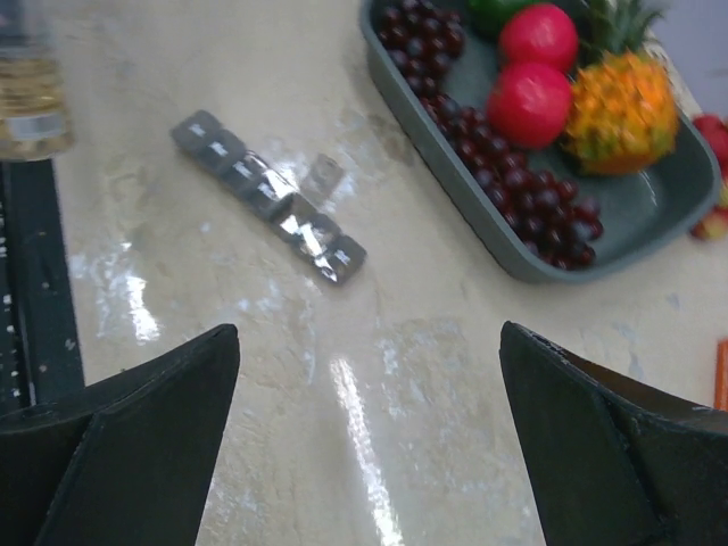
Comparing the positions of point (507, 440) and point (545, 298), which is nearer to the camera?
point (507, 440)

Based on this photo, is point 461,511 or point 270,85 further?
point 270,85

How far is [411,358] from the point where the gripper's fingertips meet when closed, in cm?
23.3

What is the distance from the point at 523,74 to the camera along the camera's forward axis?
0.41 meters

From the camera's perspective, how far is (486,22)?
0.48 meters

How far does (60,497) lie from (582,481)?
93mm

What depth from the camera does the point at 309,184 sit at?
412 mm

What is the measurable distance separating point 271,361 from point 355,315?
78mm

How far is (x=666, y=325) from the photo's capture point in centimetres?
42.9

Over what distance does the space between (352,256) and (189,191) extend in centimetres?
15.5

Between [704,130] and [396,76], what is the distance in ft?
1.09

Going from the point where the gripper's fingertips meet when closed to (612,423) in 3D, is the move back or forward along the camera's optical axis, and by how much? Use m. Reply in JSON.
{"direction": "back", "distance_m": 0.071}

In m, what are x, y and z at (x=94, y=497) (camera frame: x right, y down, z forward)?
(-0.047, 0.037, 0.074)

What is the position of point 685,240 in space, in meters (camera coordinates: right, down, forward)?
(0.331, -0.042, 0.468)

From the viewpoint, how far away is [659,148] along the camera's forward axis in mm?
401

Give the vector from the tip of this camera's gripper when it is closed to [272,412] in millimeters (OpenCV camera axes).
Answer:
(-76, 83, 193)

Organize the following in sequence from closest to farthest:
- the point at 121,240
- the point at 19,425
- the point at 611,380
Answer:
the point at 19,425
the point at 611,380
the point at 121,240

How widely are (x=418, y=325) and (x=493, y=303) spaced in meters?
0.07

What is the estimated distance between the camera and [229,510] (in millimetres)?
316

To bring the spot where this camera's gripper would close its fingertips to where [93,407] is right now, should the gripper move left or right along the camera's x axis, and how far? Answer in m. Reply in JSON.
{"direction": "left", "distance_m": 0.050}

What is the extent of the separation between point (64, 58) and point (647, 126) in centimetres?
53.2

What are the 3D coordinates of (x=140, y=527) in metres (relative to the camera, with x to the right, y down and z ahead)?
(-0.047, 0.049, 0.088)

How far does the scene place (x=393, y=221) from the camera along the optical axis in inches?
16.32

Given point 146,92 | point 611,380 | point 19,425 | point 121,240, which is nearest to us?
point 19,425

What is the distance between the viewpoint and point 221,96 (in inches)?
16.81

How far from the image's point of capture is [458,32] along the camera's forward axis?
436mm
